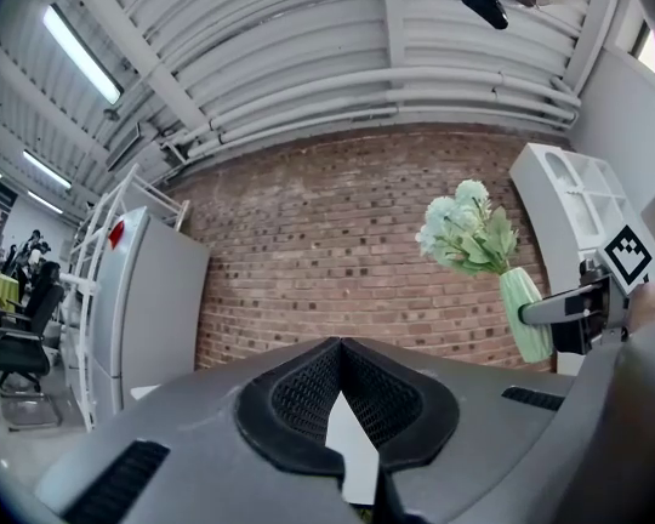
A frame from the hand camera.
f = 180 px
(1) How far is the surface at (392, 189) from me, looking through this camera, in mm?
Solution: 1026 mm
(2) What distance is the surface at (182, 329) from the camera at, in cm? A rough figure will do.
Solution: 92 cm
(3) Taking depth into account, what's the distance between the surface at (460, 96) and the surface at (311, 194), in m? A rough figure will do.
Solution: 1.31 m
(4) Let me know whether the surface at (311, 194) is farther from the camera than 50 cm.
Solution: yes
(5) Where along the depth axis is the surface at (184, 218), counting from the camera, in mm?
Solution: 1498 mm
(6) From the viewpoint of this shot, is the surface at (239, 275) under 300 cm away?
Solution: yes
